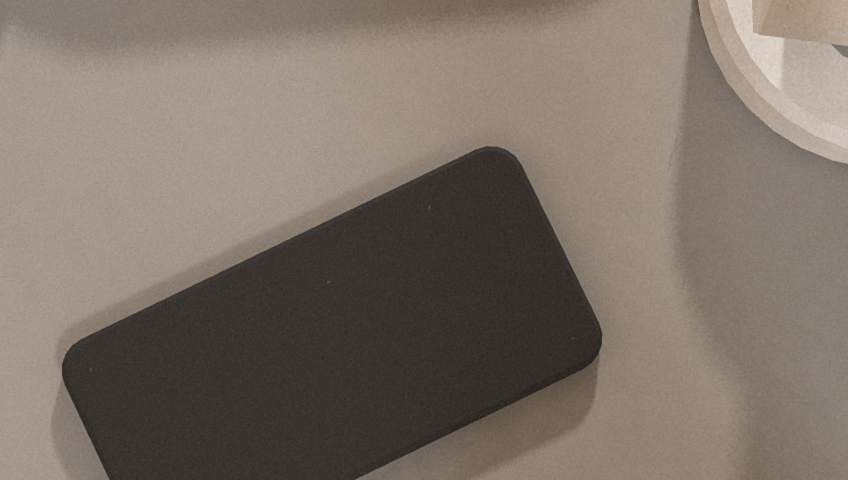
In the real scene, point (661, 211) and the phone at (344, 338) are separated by 100 mm, point to point.
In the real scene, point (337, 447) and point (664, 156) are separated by 128 mm, point to point.
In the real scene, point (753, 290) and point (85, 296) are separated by 195 mm, point to point.
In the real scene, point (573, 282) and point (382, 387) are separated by 63 mm, point to point.
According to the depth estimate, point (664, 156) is 815 mm from the camera.
